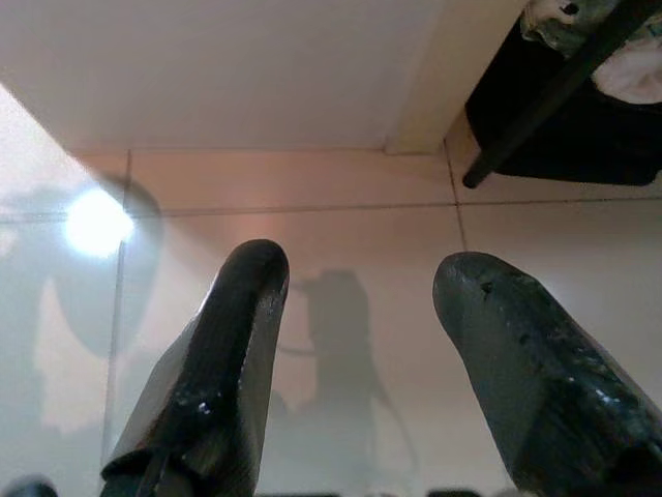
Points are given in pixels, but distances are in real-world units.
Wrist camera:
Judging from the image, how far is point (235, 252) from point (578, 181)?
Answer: 35.5in
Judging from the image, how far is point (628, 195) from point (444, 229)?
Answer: 16.5in
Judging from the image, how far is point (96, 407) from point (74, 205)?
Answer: 12.4in
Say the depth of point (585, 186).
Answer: 32.6in
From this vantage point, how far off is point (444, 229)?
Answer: 29.0in
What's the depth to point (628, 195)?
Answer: 33.0in
